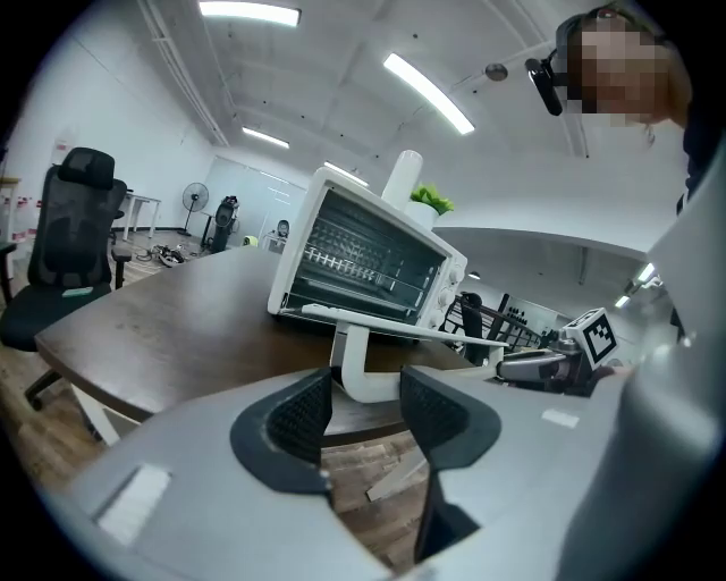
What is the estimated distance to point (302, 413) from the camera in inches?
2.61

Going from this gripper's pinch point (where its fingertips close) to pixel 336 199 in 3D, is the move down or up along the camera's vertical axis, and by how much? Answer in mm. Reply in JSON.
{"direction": "up", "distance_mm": 203}

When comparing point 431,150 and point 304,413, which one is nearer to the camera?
point 304,413

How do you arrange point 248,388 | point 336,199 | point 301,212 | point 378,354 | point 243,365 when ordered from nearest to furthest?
point 248,388 → point 243,365 → point 301,212 → point 336,199 → point 378,354

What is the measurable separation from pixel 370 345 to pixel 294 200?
17.127 feet

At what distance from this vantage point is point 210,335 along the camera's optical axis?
17.1 centimetres

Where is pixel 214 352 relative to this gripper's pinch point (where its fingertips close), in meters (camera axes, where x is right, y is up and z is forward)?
(-0.179, -0.023, 0.042)

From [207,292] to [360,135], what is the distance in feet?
15.011

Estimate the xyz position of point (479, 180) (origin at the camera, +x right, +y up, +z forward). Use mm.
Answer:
(2018, 1847, 2406)

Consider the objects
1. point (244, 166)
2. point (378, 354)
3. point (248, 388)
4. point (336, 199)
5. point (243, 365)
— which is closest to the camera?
point (248, 388)

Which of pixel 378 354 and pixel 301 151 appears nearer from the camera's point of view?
pixel 378 354

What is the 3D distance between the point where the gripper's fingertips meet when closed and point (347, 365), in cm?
2.8

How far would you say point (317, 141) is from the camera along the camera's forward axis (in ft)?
12.809

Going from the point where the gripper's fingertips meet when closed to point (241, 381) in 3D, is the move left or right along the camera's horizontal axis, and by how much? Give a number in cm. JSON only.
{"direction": "left", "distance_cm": 13.3}

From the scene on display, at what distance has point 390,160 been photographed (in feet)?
12.290

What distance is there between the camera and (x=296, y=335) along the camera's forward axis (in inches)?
10.61

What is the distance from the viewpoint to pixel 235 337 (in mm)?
195

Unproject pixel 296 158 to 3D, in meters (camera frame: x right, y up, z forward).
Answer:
(-1.978, 3.718, 4.122)

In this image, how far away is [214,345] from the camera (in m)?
0.161

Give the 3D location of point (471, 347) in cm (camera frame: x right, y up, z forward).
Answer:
(104.2, -60.8, 146.3)

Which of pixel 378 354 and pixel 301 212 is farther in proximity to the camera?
pixel 378 354

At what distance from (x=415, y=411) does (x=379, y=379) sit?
2.8cm

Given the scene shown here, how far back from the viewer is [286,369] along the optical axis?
0.607ft

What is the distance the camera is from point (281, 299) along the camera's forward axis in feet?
0.871

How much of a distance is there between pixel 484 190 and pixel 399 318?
10.461ft

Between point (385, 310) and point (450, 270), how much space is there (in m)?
0.195

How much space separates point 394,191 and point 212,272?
19.07 inches
